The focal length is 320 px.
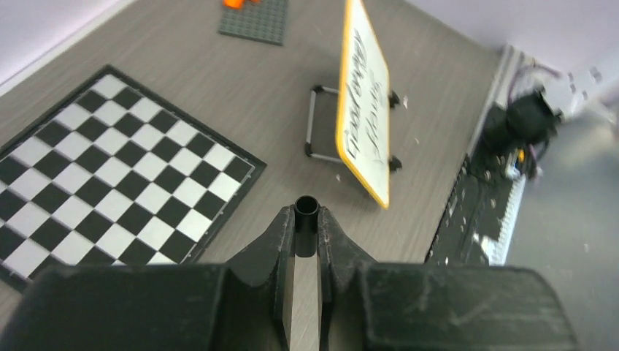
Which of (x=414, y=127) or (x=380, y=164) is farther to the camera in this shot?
(x=414, y=127)

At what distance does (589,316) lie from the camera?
1.751ft

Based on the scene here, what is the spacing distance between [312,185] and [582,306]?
1.679ft

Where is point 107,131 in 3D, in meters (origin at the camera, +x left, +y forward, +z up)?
(0.306, 0.475, 0.070)

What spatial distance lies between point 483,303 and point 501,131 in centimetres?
66.9

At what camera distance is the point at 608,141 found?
71.1 centimetres

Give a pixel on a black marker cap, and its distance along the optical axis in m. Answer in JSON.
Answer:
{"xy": [306, 222], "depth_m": 0.137}

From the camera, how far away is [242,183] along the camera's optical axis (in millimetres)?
486

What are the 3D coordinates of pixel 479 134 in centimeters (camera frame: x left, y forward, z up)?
(-34.8, 64.3, 8.7)

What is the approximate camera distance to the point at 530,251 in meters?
0.56

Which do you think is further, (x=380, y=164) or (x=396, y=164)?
(x=396, y=164)

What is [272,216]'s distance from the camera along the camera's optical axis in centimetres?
49.6

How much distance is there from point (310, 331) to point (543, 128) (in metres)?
0.49

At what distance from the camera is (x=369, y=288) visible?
0.126ft

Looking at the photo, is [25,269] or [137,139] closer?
[25,269]

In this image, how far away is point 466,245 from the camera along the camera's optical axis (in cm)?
54.1

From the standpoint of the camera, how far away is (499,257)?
54.3 cm

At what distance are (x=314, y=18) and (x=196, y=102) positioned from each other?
0.33 metres
